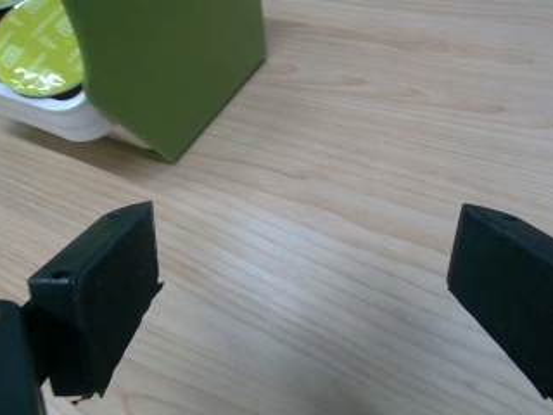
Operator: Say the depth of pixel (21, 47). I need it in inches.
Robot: 6.2
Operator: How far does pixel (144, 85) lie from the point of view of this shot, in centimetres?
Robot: 17.4
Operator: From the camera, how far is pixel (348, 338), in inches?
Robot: 5.8
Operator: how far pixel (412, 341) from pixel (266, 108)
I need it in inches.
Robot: 6.4
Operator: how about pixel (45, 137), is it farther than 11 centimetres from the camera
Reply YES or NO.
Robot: YES
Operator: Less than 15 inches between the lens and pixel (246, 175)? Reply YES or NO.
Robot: YES
